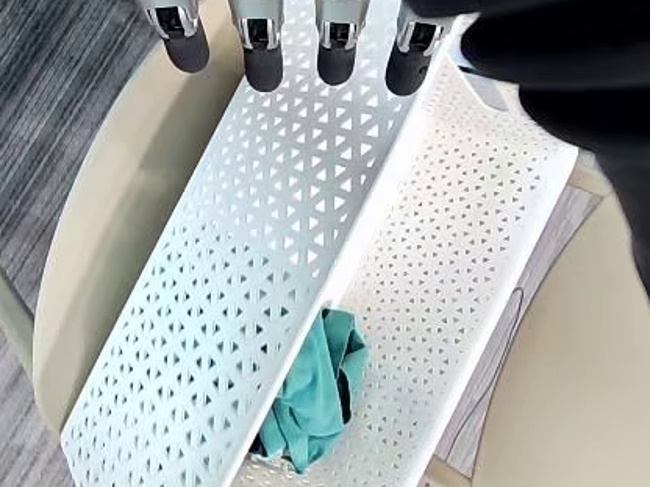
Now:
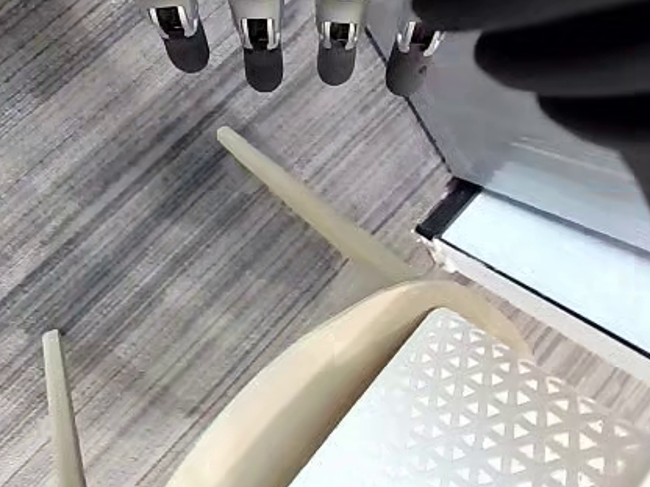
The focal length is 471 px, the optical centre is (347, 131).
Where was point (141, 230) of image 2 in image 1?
[8, 79]
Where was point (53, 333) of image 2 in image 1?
out of view
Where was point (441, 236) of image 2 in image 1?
hidden
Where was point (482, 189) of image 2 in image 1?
out of view
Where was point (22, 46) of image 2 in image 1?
out of view
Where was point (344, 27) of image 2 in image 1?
on the gripper
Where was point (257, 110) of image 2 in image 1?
out of view
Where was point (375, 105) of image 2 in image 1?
out of view
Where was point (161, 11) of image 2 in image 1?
on the gripper
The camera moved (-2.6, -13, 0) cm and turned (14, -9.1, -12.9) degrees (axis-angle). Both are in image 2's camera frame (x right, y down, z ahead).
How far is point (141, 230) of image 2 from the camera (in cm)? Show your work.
Match in image 1: (8, 79)
Lens distortion: small
With the camera's turn undone = (8, 79) rotated by (-14, 9.1, 12.9) degrees = (119, 134)
Disparity in y = 134 - 230 = -96 px
Pixels from centre = 134 - 131 = 3 px
Depth = (focal length · move down - pixels from centre · move ahead) / disparity = (471 · (-13) - 3 · 0) / (-96) = (-6123 - 0) / (-96) = -6123 / (-96) = 63.8 cm
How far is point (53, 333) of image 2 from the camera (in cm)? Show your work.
Match in image 1: out of view, so can't triangulate
Depth by eye ≈ 62.2 cm
